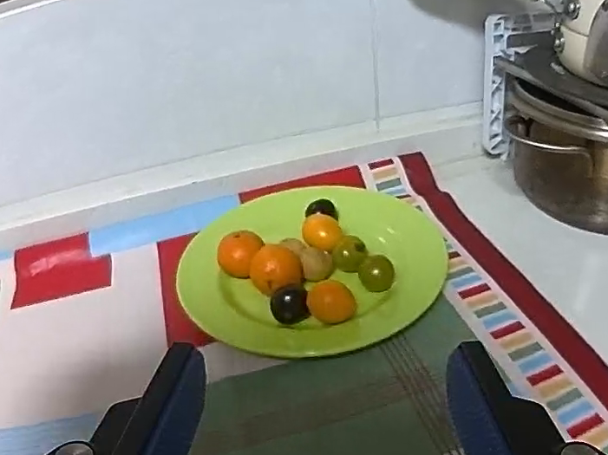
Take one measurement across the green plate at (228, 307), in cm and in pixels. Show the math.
True size: about 21.7 cm
Edges: (177, 272), (446, 272)
Size in pixels = 446 - 177 = 269 px
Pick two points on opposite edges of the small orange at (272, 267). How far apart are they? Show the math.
True size: about 4.1 cm
Edges: (249, 276), (299, 259)
Size in pixels = sqrt((299 - 249)^2 + (276 - 259)^2) = 53 px
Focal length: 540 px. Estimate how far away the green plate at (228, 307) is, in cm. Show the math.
Distance from the camera = focal length * true size / size in pixels = 540 * 21.7 / 269 = 43.6 cm
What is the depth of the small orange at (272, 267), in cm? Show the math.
Distance from the camera = focal length * true size / size in pixels = 540 * 4.1 / 53 = 41.8 cm
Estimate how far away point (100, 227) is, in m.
0.499
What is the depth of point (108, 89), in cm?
45.8
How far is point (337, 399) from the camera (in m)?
0.330
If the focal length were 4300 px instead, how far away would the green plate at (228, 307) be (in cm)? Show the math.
Distance from the camera = focal length * true size / size in pixels = 4300 * 21.7 / 269 = 346.9 cm
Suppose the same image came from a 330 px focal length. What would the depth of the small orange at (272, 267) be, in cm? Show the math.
Distance from the camera = focal length * true size / size in pixels = 330 * 4.1 / 53 = 25.5 cm
